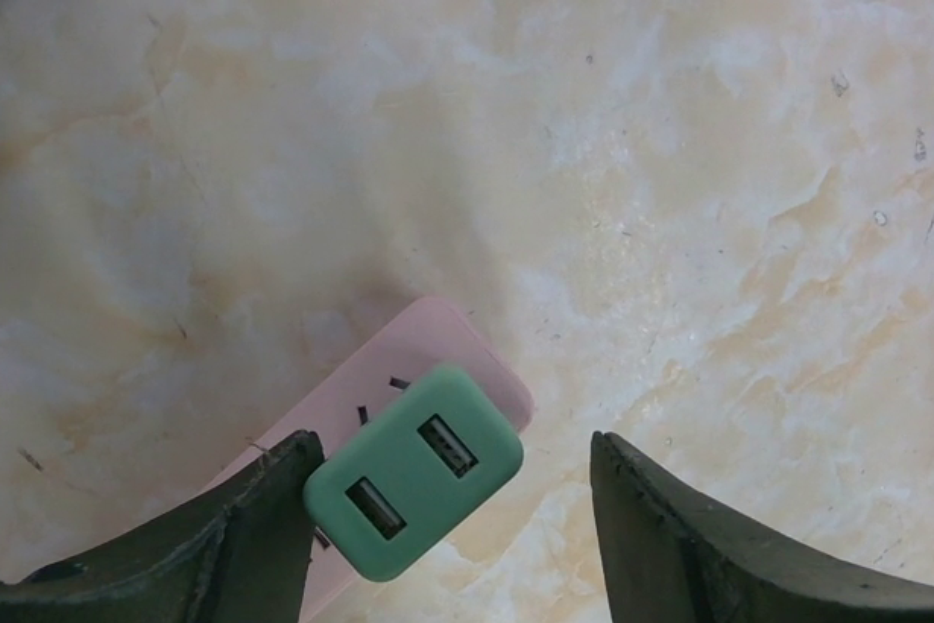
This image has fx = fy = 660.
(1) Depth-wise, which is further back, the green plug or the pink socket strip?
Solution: The pink socket strip
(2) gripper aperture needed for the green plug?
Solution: 0.026 meters
